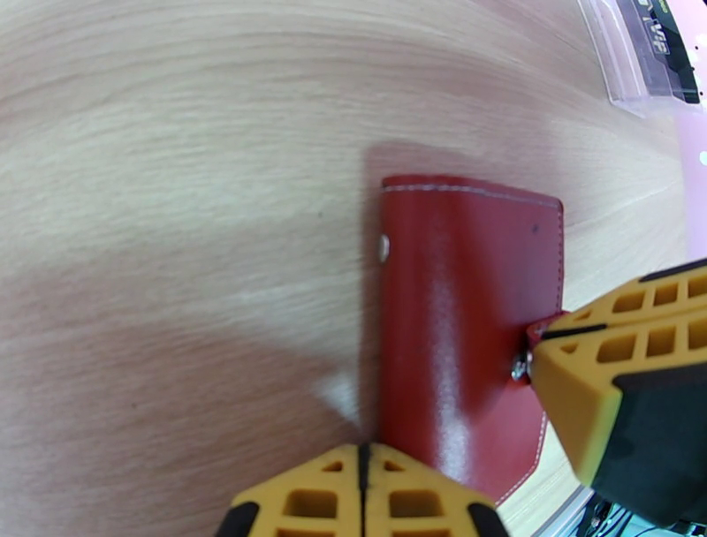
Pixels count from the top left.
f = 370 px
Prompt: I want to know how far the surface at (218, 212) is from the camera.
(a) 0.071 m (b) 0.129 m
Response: (a) 0.071 m

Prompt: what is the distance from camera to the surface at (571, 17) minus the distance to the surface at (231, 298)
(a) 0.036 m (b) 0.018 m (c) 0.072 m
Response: (c) 0.072 m

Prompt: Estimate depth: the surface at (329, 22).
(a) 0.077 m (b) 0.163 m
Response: (a) 0.077 m

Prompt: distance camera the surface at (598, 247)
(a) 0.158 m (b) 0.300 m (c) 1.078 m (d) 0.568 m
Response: (a) 0.158 m

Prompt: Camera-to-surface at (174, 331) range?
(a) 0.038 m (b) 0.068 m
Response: (b) 0.068 m

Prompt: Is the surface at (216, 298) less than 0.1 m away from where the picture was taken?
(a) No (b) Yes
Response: (b) Yes

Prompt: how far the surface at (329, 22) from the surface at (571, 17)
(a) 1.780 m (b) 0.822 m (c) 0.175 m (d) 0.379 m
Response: (c) 0.175 m

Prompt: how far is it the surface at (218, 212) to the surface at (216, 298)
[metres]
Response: 0.017 m

